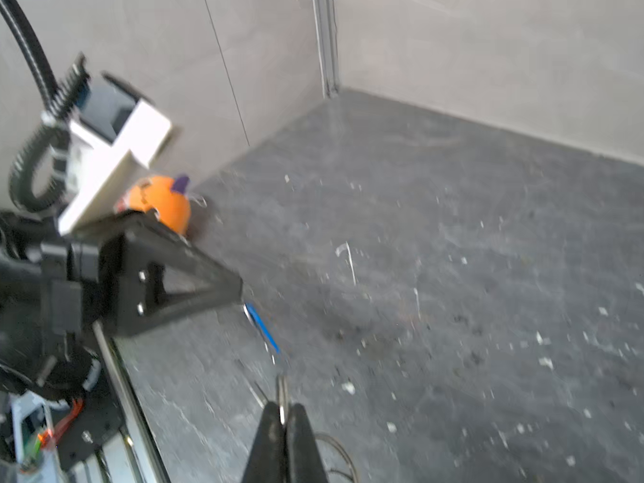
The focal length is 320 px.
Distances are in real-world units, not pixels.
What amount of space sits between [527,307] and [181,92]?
67.5 centimetres

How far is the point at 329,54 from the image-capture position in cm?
83.0

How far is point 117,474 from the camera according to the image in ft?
1.057

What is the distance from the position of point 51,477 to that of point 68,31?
1.928ft

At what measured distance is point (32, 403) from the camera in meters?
0.377

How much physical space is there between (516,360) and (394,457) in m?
0.157

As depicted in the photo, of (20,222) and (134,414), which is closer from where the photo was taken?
(20,222)

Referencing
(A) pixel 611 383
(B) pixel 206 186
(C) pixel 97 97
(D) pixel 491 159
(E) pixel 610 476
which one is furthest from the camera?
(B) pixel 206 186

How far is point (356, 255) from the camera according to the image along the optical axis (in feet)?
1.550

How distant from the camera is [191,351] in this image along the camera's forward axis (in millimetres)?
404

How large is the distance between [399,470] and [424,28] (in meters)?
0.686

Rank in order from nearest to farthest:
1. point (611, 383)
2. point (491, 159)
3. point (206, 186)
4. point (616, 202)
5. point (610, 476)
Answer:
point (610, 476)
point (611, 383)
point (616, 202)
point (491, 159)
point (206, 186)

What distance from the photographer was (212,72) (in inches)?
25.81

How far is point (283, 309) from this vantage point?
42.8cm

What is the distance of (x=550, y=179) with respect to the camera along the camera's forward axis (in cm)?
52.0

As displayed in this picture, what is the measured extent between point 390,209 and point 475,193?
129mm

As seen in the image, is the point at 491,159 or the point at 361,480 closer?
the point at 361,480

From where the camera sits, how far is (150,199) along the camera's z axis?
0.477 metres

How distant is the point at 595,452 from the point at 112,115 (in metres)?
0.439

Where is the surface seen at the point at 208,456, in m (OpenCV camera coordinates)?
(-0.119, 0.208, 0.327)

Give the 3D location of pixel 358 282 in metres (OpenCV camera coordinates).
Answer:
(0.044, 0.051, 0.442)

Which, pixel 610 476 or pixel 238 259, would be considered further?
pixel 238 259

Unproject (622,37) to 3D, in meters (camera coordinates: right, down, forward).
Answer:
(0.399, -0.258, 0.477)
